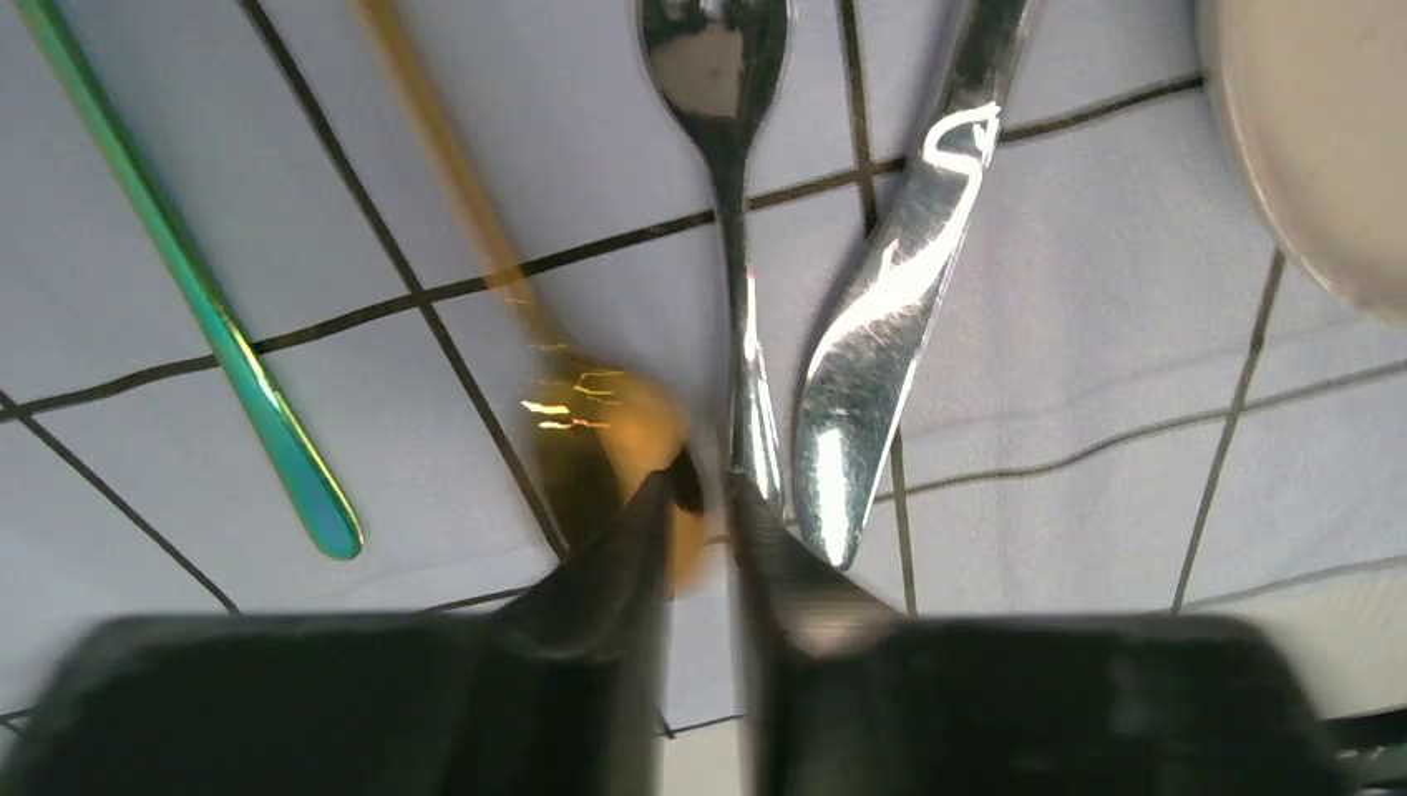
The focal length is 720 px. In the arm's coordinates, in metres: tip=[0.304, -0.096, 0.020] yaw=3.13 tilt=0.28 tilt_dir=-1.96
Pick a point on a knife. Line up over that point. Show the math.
Knife: pixel (905, 282)
Spot straight below the gripper: (695, 455)
Offset right in the picture ≈ 0.040 m
Offset up in the picture ≈ 0.041 m
Picture right, in the arm's axes = (cos(yaw), sin(yaw)) = (cos(3.13), sin(3.13)) = (-1.000, 0.012)
Picture up, in the arm's axes = (-sin(yaw), cos(yaw)) = (-0.012, -1.000)
Move = offset right · picture right + offset up · picture up = 0.040 · (-1.000, 0.012) + 0.041 · (-0.012, -1.000) = (-0.040, -0.041) m
Target = tip + move = (0.304, -0.096) + (-0.040, -0.041) = (0.264, -0.137) m
Distance to move = √((-0.040)² + (-0.041)²) = 0.057 m
Already lined up (within 0.02 m)? 0.057 ≥ 0.02, so no
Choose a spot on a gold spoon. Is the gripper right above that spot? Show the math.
Gold spoon: pixel (581, 415)
Spot straight below the gripper: (695, 455)
Offset right in the picture ≈ -0.024 m
Offset up in the picture ≈ 0.014 m
Picture right, in the arm's axes = (cos(yaw), sin(yaw)) = (cos(3.13), sin(3.13)) = (-1.000, 0.012)
Picture up, in the arm's axes = (-sin(yaw), cos(yaw)) = (-0.012, -1.000)
Move = offset right · picture right + offset up · picture up = -0.024 · (-1.000, 0.012) + 0.014 · (-0.012, -1.000) = (0.024, -0.014) m
Target = tip + move = (0.304, -0.096) + (0.024, -0.014) = (0.328, -0.110) m
Distance to move = √(0.024² + (-0.014)²) = 0.028 m
Lined up (within 0.02 m)? 0.028 ≥ 0.02, so no
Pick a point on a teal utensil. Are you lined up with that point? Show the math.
Teal utensil: pixel (183, 282)
Spot straight below the gripper: (695, 455)
Offset right in the picture ≈ -0.089 m
Offset up in the picture ≈ 0.048 m
Picture right, in the arm's axes = (cos(yaw), sin(yaw)) = (cos(3.13), sin(3.13)) = (-1.000, 0.012)
Picture up, in the arm's axes = (-sin(yaw), cos(yaw)) = (-0.012, -1.000)
Move = offset right · picture right + offset up · picture up = -0.089 · (-1.000, 0.012) + 0.048 · (-0.012, -1.000) = (0.088, -0.049) m
Target = tip + move = (0.304, -0.096) + (0.088, -0.049) = (0.392, -0.145) m
Distance to move = √(0.088² + (-0.049)²) = 0.101 m
Lined up (within 0.02 m)? 0.101 ≥ 0.02, so no
